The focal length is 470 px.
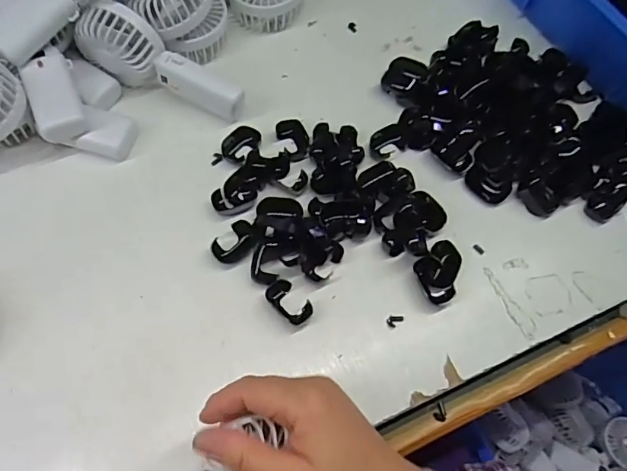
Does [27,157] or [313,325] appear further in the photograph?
[27,157]

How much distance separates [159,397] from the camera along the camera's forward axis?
37.3cm

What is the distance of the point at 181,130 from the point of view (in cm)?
49.3

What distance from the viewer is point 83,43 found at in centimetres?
46.2

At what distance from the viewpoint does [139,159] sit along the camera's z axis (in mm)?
469

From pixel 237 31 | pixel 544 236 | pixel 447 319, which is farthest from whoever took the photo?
pixel 237 31

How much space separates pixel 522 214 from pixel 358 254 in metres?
0.17

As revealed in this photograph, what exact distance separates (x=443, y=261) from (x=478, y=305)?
0.159 ft

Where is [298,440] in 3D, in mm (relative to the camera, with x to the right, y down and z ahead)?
(-9, 112, 260)

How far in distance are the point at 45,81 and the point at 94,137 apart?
0.07m

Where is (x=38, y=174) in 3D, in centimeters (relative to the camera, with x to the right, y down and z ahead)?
(-27.5, -6.1, 45.3)

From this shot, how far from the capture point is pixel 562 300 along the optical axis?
444 millimetres

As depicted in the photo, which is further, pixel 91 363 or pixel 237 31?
pixel 237 31

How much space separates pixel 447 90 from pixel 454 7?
0.16 metres

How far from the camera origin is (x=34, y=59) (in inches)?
16.99

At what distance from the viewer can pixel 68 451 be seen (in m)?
0.35

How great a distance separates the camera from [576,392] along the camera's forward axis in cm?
96.3

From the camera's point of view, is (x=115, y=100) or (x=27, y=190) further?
(x=115, y=100)

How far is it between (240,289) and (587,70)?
0.45 metres

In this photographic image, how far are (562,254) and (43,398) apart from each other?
1.555 feet

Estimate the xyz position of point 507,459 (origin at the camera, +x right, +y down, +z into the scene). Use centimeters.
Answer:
(31.9, 37.1, 81.6)

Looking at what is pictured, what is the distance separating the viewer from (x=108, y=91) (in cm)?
48.6

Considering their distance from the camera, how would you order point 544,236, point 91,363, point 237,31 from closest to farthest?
point 91,363 → point 544,236 → point 237,31
